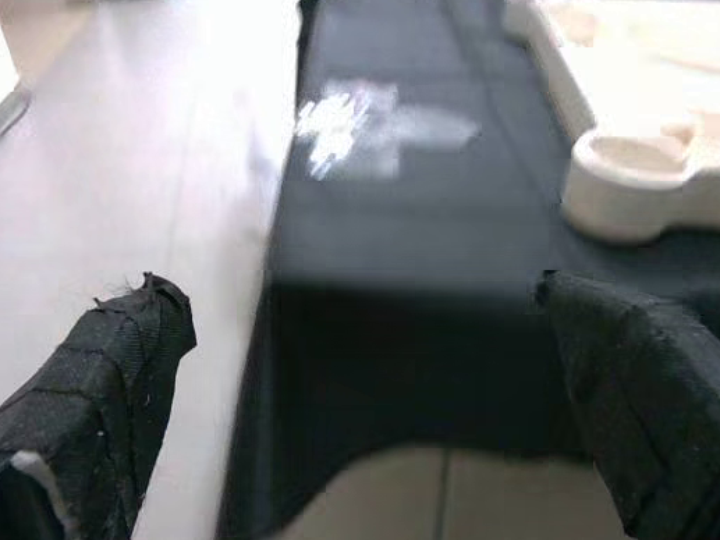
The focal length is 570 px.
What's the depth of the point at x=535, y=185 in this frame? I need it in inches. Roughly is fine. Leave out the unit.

13

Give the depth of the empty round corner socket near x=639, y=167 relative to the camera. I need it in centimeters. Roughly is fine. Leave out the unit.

30

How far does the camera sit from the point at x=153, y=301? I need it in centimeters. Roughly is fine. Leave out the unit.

9

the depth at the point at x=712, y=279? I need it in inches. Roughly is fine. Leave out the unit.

11

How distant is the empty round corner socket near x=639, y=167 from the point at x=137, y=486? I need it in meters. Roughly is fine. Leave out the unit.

0.30

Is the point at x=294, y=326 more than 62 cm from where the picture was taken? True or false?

False.

